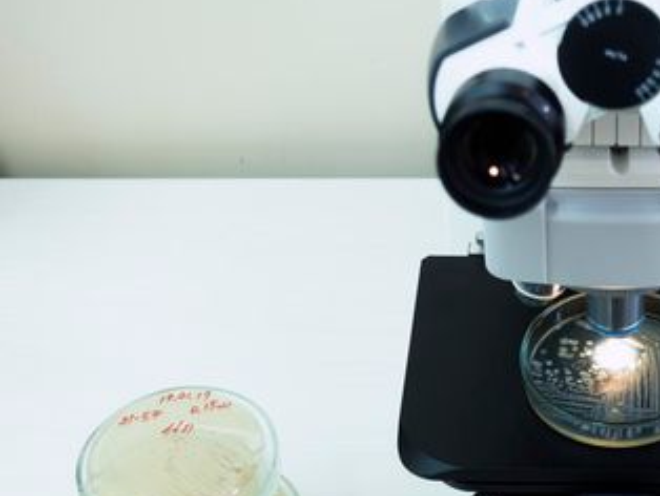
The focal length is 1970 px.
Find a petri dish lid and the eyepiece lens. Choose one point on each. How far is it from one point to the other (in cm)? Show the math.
Petri dish lid: at (179, 467), depth ≈ 91.7 cm
Eyepiece lens: at (501, 146), depth ≈ 76.1 cm
Offset in the image plane ≈ 20.5 cm
Depth offset = 91.7 - 76.1 = 15.6 cm
Straight-line distance = √(offset in the image plane² + depth offset²) = √(20.5² + 15.6²) = 25.8 cm
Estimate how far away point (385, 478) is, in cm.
103.0
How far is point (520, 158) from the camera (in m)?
0.760
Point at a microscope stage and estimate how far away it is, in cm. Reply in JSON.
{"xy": [534, 459], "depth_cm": 87.2}
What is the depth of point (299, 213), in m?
1.187
